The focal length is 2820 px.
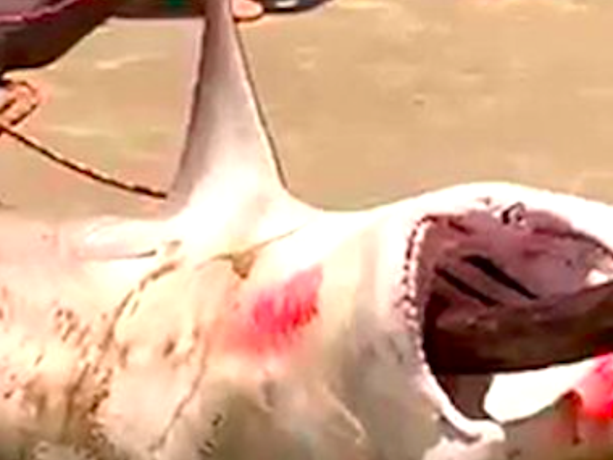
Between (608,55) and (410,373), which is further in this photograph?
(608,55)

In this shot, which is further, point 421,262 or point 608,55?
point 608,55

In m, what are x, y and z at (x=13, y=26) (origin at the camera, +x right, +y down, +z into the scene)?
(-0.38, -0.26, 3.63)

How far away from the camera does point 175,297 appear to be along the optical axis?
2.65m

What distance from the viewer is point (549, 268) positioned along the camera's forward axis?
8.19 feet

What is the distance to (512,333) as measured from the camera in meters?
2.33

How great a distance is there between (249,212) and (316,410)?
0.34 meters

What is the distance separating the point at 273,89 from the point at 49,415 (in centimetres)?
172

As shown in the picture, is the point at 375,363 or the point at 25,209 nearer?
the point at 375,363

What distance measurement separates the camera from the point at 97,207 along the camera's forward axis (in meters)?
3.66

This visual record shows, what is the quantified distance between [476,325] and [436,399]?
0.07 m

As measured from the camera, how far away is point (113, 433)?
2.62 m

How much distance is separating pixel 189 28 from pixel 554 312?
2500 millimetres

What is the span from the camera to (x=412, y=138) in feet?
13.2

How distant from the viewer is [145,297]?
2682 millimetres

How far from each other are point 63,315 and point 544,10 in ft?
7.67

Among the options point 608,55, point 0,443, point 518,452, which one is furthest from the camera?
point 608,55

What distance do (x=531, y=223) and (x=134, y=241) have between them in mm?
470

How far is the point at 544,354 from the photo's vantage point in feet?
7.54

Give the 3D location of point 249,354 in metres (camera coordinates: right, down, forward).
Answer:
(-0.05, 0.11, 2.52)

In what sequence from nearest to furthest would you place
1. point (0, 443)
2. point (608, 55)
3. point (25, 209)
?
point (0, 443), point (25, 209), point (608, 55)

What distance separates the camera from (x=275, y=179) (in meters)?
2.76

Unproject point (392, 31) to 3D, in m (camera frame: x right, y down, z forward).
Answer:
(0.14, -0.33, 4.75)
